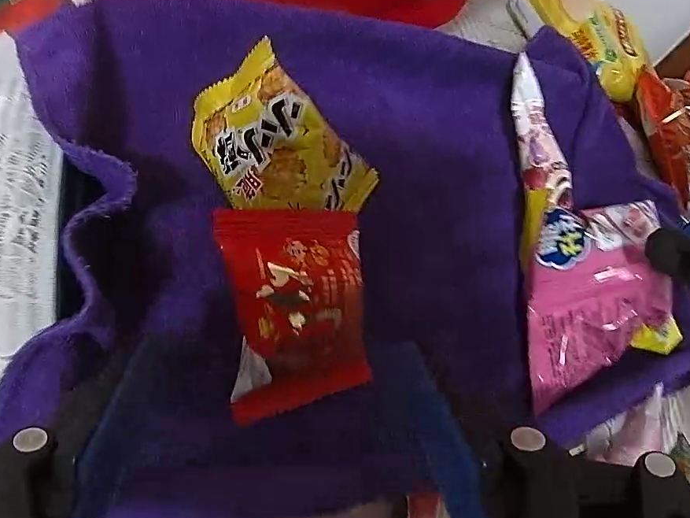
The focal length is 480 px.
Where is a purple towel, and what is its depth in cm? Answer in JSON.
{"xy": [118, 72], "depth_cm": 19.6}
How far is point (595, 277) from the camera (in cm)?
18.6
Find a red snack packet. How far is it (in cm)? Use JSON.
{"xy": [293, 264], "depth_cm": 15.6}
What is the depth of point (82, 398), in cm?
8.6
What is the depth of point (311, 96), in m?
0.234
